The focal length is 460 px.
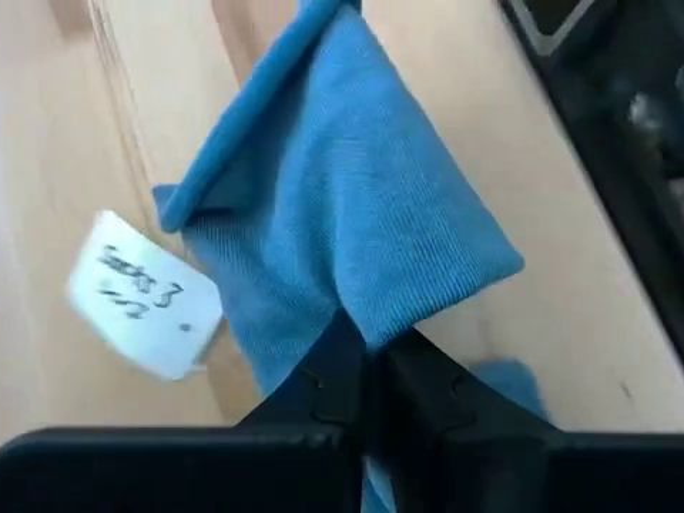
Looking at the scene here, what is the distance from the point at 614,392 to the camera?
135mm

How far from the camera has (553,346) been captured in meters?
0.138

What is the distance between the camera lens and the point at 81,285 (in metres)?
0.145

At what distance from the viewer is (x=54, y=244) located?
150 mm

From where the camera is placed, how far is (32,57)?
163 mm

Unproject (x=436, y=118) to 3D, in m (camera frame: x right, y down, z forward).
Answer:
(0.031, -0.045, 0.153)

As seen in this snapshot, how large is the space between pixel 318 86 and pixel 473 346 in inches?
3.39

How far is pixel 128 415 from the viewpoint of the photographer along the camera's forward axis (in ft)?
0.457

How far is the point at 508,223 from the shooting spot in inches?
5.72

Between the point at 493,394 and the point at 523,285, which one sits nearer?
the point at 493,394

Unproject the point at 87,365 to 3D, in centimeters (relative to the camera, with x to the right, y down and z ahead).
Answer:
(-8.1, 3.5, 14.3)

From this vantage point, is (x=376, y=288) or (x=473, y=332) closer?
(x=376, y=288)

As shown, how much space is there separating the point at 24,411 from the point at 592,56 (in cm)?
20.5

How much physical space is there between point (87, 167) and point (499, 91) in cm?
14.1

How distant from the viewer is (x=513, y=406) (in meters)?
0.065

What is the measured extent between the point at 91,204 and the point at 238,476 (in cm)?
14.3

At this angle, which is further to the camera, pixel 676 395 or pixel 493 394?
pixel 676 395

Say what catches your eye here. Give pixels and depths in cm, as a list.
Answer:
- soft blue sock (349, 230): 9.9 cm
